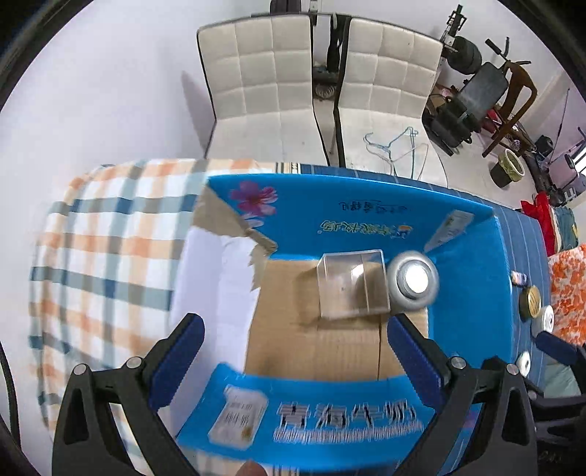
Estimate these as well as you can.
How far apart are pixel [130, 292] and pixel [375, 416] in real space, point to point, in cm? Around 36cm.
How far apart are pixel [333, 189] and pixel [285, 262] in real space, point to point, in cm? Around 12cm.
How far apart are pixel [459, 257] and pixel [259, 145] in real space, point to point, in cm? Around 72cm.
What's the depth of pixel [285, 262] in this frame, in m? Maybe 0.28m.
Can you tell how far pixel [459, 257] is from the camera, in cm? Approximately 23cm.
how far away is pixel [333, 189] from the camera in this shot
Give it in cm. Roughly 20cm from the viewpoint.
